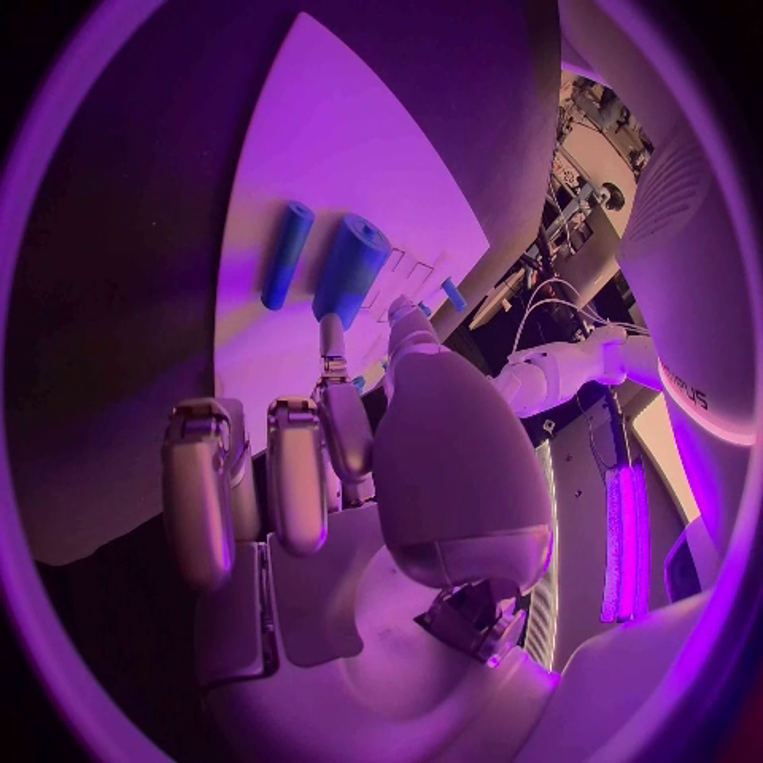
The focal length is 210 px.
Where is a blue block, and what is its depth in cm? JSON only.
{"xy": [350, 267], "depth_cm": 11.1}
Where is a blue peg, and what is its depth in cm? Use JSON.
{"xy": [288, 253], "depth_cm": 9.2}
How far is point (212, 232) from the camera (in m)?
0.07
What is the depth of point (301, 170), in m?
0.08
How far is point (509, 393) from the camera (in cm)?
35.2
